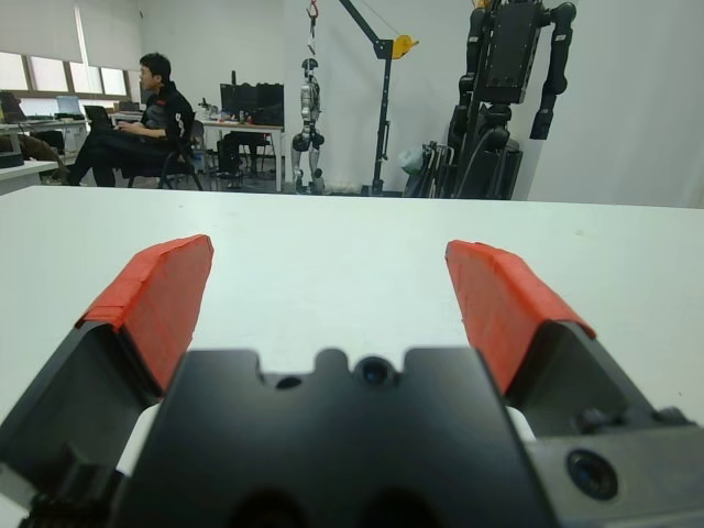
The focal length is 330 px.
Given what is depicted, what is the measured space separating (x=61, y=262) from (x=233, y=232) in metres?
0.19

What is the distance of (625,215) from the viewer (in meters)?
0.60

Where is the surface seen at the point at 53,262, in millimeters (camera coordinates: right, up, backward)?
(-301, 15, -356)

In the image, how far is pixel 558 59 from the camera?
1.83 m

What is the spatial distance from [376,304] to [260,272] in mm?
129

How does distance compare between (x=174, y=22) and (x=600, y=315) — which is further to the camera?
(x=174, y=22)

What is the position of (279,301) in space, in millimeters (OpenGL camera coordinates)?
(-45, -22, -289)

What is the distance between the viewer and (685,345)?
24.2cm

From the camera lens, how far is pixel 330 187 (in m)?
3.53

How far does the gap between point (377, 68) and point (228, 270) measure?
332.6 centimetres

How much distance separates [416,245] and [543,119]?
217.8 cm

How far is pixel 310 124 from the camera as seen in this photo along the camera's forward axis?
10.188ft

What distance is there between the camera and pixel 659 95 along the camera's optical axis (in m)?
2.22

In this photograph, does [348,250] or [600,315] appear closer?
[600,315]

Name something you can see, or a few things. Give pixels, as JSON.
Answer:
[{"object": "seated person", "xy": [144, 127]}]

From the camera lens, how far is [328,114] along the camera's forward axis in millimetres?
3251

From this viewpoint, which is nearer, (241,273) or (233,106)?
(241,273)

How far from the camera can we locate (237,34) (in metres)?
3.71
